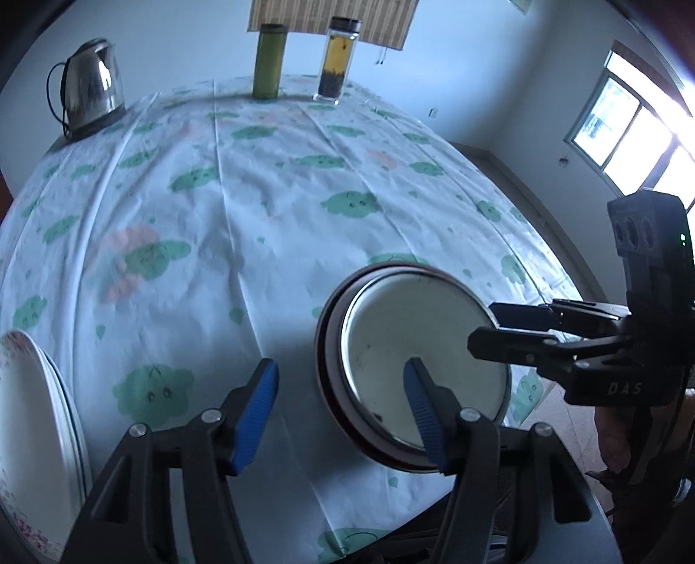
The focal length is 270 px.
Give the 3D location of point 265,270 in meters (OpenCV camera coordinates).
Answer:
(-0.061, -0.021, 0.210)

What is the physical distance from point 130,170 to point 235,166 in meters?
0.166

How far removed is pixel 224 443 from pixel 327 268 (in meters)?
0.175

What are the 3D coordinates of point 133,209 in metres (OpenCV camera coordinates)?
(-0.227, -0.096, 0.215)

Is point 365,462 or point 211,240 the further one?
point 211,240

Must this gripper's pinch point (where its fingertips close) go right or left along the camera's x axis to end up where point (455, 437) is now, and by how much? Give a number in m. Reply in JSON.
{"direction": "right", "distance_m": 0.035}

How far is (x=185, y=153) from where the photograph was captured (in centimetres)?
28.2

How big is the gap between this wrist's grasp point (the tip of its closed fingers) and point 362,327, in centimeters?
2.7

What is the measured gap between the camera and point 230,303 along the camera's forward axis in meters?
0.189

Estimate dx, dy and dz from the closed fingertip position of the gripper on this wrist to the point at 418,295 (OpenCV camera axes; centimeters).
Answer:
(4.9, -3.5, 2.8)

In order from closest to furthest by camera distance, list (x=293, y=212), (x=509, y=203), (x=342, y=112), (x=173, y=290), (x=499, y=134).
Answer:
(x=173, y=290)
(x=293, y=212)
(x=509, y=203)
(x=342, y=112)
(x=499, y=134)

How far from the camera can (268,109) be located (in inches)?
15.79

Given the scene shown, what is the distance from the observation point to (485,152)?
2.624 metres

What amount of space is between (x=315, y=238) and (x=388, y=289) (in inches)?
4.54

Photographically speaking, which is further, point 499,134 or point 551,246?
point 499,134

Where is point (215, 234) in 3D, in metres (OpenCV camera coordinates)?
(-0.114, -0.058, 0.220)

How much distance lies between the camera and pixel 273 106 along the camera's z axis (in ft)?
1.354

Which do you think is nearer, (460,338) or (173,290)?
(460,338)

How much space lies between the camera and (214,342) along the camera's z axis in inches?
6.74

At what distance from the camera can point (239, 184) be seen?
10.40 inches

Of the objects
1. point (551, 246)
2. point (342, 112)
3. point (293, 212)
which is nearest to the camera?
point (293, 212)

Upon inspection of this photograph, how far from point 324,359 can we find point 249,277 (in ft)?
0.386

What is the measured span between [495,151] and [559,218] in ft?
3.821

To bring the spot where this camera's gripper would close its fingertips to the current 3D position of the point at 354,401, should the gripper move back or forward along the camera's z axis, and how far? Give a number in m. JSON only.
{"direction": "back", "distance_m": 0.024}

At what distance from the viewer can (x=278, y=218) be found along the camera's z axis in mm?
246

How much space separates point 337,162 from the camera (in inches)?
12.88

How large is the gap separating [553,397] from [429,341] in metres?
0.204
